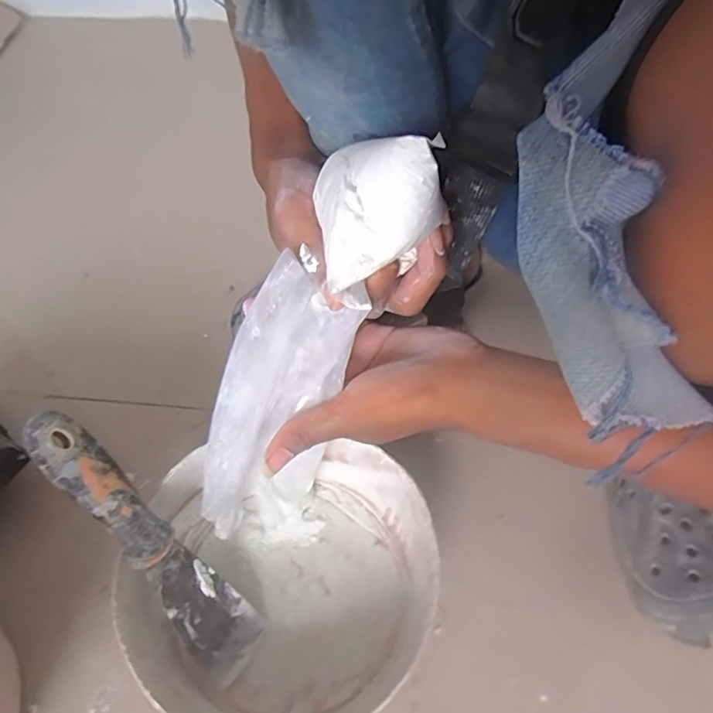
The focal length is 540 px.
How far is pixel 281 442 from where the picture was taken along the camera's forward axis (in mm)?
325

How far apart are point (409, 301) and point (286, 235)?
8.0 cm

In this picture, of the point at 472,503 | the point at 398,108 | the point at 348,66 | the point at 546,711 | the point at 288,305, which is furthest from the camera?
the point at 472,503

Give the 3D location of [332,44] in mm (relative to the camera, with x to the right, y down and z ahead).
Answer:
(-11, -140, 243)

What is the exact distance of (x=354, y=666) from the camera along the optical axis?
35.8 cm

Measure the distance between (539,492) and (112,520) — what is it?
0.998 ft

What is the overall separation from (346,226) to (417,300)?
6.8 cm

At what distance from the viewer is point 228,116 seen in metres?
0.83

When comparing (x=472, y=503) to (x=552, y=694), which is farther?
(x=472, y=503)

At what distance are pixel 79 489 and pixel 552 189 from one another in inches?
11.66

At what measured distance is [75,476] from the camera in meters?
0.31

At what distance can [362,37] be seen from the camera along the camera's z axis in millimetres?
239

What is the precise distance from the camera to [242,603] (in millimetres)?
365

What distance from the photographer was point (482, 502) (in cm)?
42.1

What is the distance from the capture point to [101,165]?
0.76 metres

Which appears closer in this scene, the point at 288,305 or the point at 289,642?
the point at 288,305

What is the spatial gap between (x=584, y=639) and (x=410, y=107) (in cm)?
35.8

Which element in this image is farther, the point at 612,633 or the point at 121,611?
the point at 612,633

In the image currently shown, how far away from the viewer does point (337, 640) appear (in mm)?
369

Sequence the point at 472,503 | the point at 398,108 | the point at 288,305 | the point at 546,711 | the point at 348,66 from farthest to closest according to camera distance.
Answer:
the point at 472,503 > the point at 546,711 > the point at 288,305 > the point at 398,108 > the point at 348,66

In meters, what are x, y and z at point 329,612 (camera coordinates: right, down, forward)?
(-0.019, 0.180, 0.380)

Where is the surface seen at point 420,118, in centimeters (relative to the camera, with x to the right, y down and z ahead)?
(3.4, -12.8, 29.2)

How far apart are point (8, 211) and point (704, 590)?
80.9 cm
